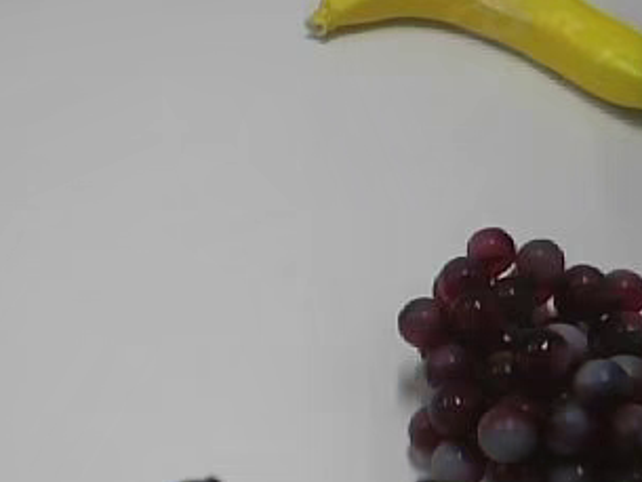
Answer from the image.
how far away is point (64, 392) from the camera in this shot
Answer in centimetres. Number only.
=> 37.9
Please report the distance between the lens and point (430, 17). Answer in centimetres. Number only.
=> 50.9
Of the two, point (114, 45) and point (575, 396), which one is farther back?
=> point (114, 45)
